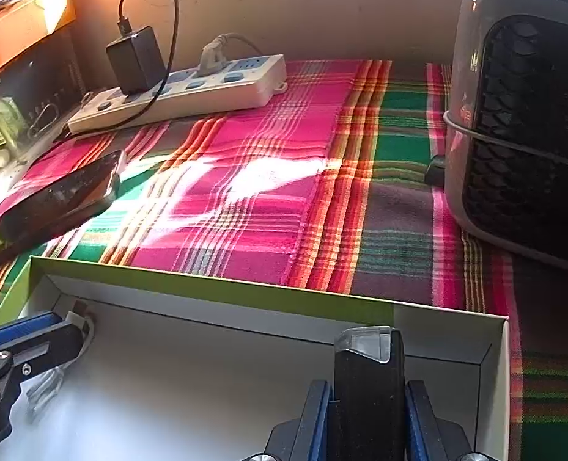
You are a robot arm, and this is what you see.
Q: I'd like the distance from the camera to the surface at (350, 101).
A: Somewhere near 0.301 m.
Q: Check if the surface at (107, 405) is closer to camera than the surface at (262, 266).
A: yes
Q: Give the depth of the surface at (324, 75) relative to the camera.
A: The camera is 0.352 m from the surface at (324, 75).
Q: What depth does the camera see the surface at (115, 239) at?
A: 0.230 m from the camera.
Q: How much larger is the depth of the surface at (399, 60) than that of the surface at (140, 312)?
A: Depth difference is 0.183 m.
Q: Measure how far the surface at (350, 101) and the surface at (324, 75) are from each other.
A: Estimated: 0.070 m.
